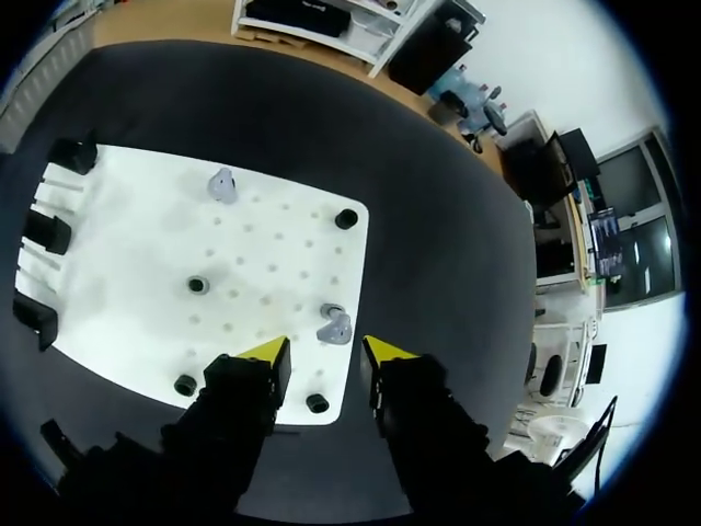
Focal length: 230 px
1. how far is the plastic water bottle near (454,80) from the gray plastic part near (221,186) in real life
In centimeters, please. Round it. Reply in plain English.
The estimated distance from the plastic water bottle near (454,80) to the gray plastic part near (221,186) is 215 centimeters.
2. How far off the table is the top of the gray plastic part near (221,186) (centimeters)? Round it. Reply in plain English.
Measured up from the table, the highest point of the gray plastic part near (221,186) is at 4 centimeters.
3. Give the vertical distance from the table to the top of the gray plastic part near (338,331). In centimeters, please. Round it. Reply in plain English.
The top of the gray plastic part near (338,331) is 4 centimeters above the table.
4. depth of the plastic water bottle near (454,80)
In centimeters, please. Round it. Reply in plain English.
The plastic water bottle near (454,80) sits 133 centimeters from the camera.
